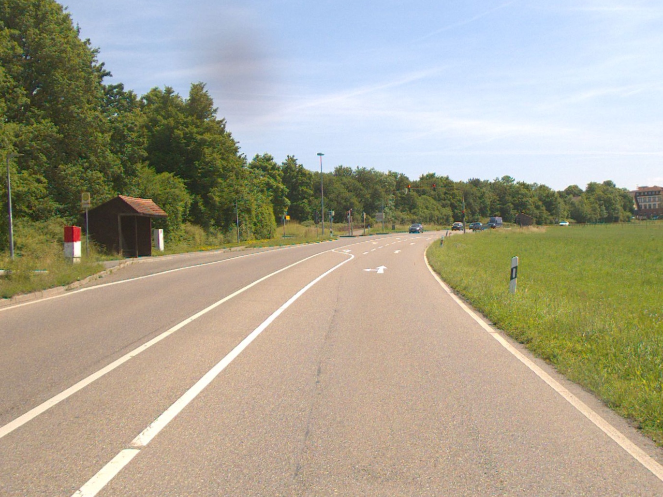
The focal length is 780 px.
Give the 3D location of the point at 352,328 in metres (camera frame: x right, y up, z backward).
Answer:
(0.32, -1.16, -12.04)

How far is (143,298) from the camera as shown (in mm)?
16990

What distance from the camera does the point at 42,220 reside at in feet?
122

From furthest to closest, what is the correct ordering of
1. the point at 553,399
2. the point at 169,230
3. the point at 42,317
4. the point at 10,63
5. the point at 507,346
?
the point at 169,230 → the point at 10,63 → the point at 42,317 → the point at 507,346 → the point at 553,399

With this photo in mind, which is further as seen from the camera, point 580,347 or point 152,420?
point 580,347

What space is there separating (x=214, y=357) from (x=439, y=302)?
303 inches

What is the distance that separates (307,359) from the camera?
911cm

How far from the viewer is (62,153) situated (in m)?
40.3

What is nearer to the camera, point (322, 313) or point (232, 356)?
point (232, 356)

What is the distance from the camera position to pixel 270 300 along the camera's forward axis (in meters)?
16.5

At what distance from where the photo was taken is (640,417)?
6211mm

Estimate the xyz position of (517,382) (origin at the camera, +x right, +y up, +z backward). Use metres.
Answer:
(1.84, -1.26, -7.66)

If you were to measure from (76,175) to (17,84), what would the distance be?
16.8 feet

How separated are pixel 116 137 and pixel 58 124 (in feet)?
18.1

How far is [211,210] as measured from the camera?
2527 inches

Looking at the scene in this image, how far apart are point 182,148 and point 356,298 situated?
47.4m

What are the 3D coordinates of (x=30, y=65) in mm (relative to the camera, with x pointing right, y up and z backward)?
(-16784, 9780, -44404)

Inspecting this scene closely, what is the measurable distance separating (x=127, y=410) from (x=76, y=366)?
239 cm

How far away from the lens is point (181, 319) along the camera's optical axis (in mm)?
13130

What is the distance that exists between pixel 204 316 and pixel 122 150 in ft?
123

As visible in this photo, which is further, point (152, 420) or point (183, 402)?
point (183, 402)

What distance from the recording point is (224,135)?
2661 inches

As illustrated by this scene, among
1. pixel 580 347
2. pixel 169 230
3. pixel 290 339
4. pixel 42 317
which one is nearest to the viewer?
pixel 580 347
